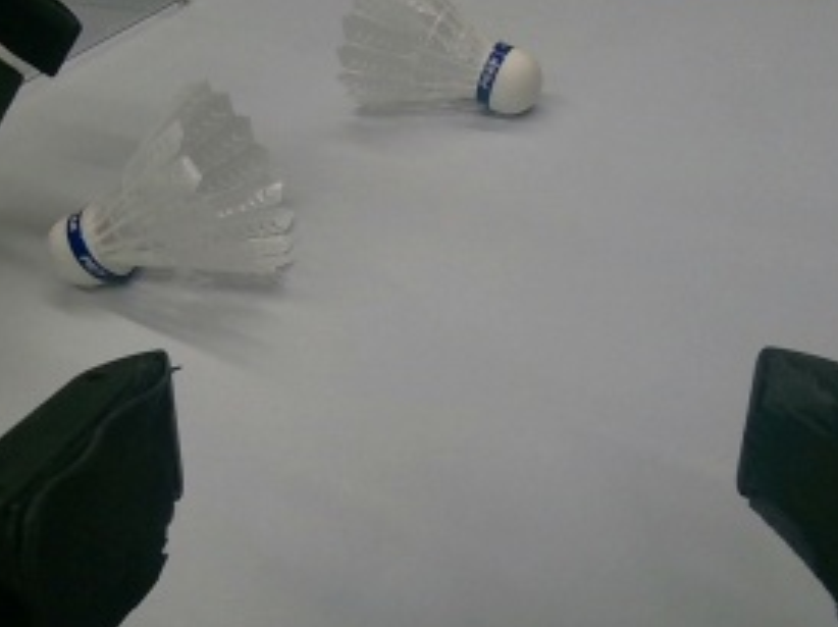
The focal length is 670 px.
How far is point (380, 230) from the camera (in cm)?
23.9
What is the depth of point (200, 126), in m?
0.21
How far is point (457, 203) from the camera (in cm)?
24.4
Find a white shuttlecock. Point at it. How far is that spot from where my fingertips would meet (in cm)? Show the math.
Where the fingertips would meet: pixel (455, 375), depth ≈ 11.2 cm
White shuttlecock: pixel (420, 62), depth ≈ 27.5 cm
Ahead = object depth − fingertip depth = 27.5 − 11.2 = 16.3 cm
Right of the fingertips ≈ -0.1 cm
Down from the fingertips ≈ -12.0 cm
Total distance = √(ahead² + right² + down²) = √(16.3² + (-0.1)² + (-12.0)²) = 20.2 cm
